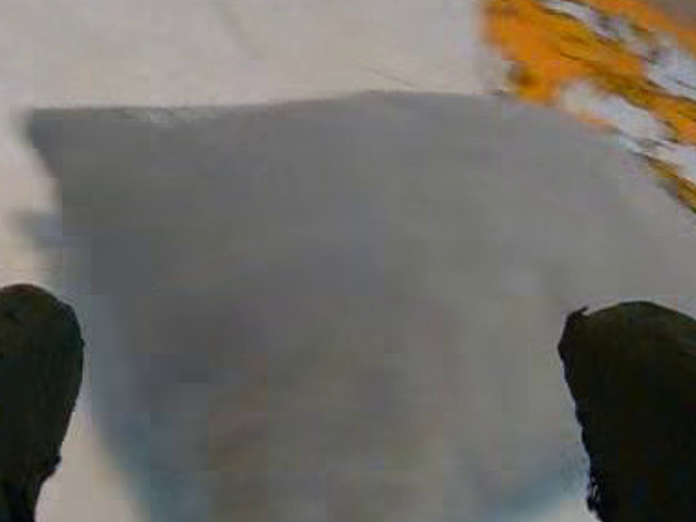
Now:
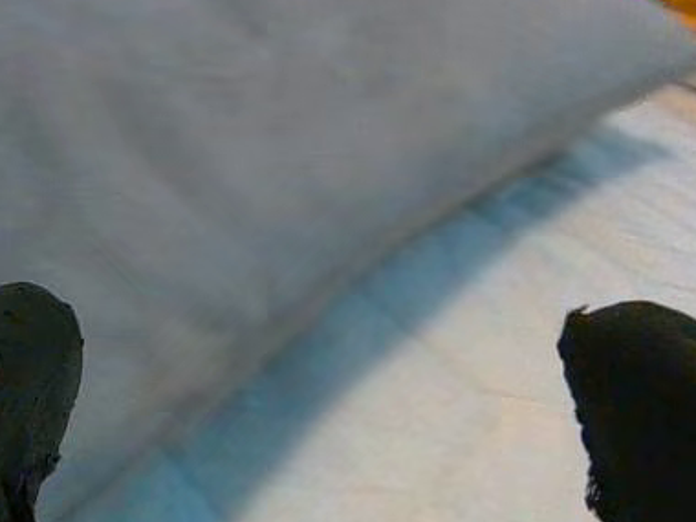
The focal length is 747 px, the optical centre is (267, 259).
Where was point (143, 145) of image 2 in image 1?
[497, 386]
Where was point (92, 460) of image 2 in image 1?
out of view
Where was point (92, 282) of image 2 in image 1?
[451, 461]
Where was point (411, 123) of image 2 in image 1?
hidden
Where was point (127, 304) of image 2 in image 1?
[460, 478]
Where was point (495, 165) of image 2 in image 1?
hidden
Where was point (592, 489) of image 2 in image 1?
on the gripper
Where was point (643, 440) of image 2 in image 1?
on the gripper
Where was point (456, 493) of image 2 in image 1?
out of view
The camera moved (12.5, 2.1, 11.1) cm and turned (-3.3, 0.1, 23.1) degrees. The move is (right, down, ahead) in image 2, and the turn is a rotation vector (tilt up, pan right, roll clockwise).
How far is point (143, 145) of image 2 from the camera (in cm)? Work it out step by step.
In image 1: (497, 386)
Lens distortion: small
Without the rotation = (497, 386) rotated by (3.3, -0.1, -23.1) degrees = (517, 244)
Disparity in x = 517 - 143 = 374 px
Pixels from centre = 517 - 267 = 250 px
Depth = (focal length * move right - pixels from centre * move ahead) / disparity = (747 * 12.5 - 250 * 11.1) / 374 = (9337.5 - 2775) / 374 = 6562.5 / 374 = 17.5 cm
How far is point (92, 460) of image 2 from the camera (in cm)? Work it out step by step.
In image 1: out of view, so can't triangulate
Estimated depth ≈ 16.4 cm
